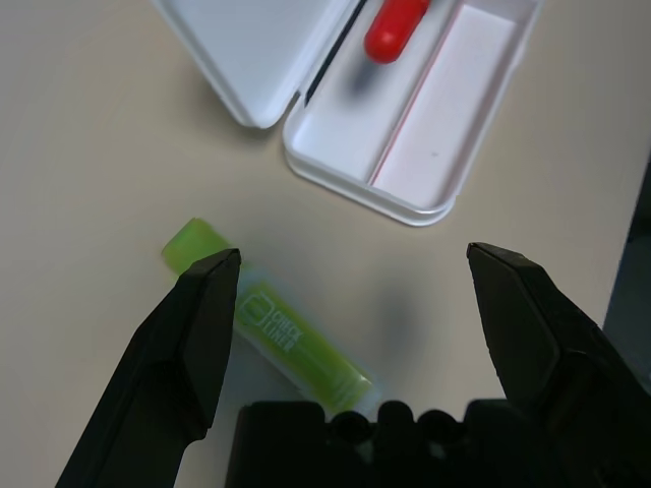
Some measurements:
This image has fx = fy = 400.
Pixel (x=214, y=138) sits 0.201 m from the camera.
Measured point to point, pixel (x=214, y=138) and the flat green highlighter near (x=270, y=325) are 0.097 m apart.
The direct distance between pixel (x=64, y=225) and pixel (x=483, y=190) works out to 0.203 m.
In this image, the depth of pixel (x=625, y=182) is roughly 0.206 m.
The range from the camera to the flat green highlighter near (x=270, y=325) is 0.176 m.
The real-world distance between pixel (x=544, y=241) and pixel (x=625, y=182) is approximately 0.058 m.
